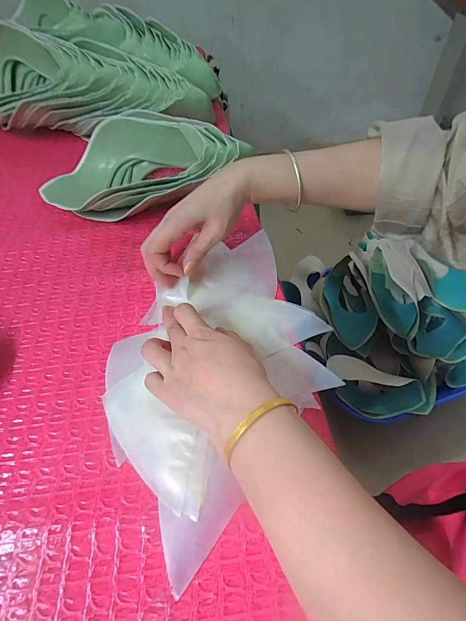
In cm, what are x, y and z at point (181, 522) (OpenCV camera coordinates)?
(-3.5, 14.2, 22.8)

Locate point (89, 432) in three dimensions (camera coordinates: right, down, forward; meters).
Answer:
(-0.114, 0.097, 0.271)

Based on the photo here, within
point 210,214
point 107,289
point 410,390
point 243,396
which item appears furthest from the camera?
point 410,390

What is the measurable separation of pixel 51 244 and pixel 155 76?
317 mm

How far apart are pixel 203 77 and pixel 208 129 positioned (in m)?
0.252

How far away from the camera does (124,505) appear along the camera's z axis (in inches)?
9.36

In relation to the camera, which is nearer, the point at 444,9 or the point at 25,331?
the point at 25,331

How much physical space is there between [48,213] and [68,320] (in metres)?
0.195

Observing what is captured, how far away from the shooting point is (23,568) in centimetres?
21.8

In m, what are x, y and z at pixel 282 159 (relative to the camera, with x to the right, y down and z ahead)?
(0.048, -0.144, 0.323)

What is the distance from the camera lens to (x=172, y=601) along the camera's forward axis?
206 mm

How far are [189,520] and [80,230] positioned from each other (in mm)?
347

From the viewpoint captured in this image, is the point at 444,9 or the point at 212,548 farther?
the point at 444,9

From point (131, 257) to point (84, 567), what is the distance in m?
0.287

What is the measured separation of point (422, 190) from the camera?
30.1 cm

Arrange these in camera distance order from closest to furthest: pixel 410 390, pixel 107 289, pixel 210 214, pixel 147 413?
pixel 147 413
pixel 210 214
pixel 107 289
pixel 410 390

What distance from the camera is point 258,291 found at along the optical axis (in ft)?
1.157

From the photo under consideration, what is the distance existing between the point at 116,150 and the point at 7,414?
1.165 ft

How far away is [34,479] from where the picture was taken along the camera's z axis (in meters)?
0.251

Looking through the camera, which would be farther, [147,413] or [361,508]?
[147,413]

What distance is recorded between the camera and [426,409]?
0.867 metres

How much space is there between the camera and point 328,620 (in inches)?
5.02

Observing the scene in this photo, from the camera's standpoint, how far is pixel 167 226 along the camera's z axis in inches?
12.00
